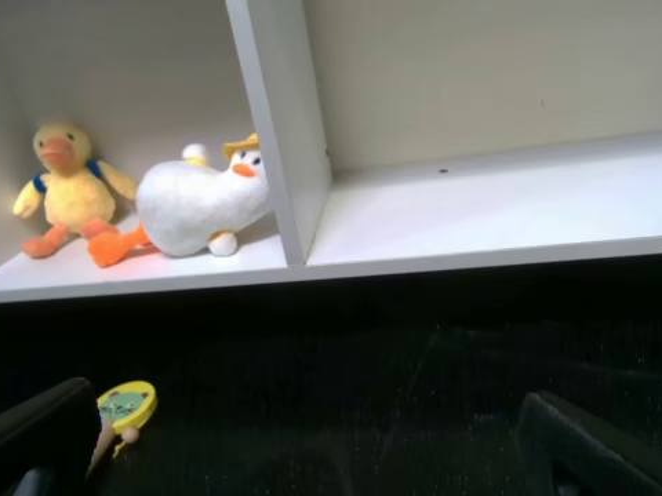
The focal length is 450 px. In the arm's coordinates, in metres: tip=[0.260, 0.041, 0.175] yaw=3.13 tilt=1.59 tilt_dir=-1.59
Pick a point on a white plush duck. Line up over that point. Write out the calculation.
White plush duck: at (200, 204)
Where the gripper would land: below the picture
Gap right in the picture ≈ -0.098 m
Gap up in the picture ≈ 0.243 m
Picture right, in the arm's axes = (cos(yaw), sin(yaw)) = (cos(3.13), sin(3.13)) = (-1.000, 0.012)
Picture up, in the arm's axes = (-sin(yaw), cos(yaw)) = (-0.012, -1.000)
Move = gap right · picture right + gap up · picture up = -0.098 · (-1.000, 0.012) + 0.243 · (-0.012, -1.000) = (0.095, -0.244) m
New position = tip + move = (0.260, 0.041) + (0.095, -0.244) = (0.355, -0.203) m
Length of the move = √(0.095² + (-0.244)²) = 0.262 m
Lined up before moving (within 0.02 m)? 0.262 ≥ 0.02, so no
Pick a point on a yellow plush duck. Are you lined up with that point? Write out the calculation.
Yellow plush duck: at (82, 205)
Where the gripper would land: below the picture
Gap right in the picture ≈ -0.247 m
Gap up in the picture ≈ 0.334 m
Picture right, in the arm's axes = (cos(yaw), sin(yaw)) = (cos(3.13), sin(3.13)) = (-1.000, 0.012)
Picture up, in the arm's axes = (-sin(yaw), cos(yaw)) = (-0.012, -1.000)
Move = gap right · picture right + gap up · picture up = -0.247 · (-1.000, 0.012) + 0.334 · (-0.012, -1.000) = (0.243, -0.337) m
New position = tip + move = (0.260, 0.041) + (0.243, -0.337) = (0.503, -0.296) m
Length of the move = √(0.243² + (-0.337)²) = 0.415 m
Lined up (within 0.02 m)? 0.415 ≥ 0.02, so no
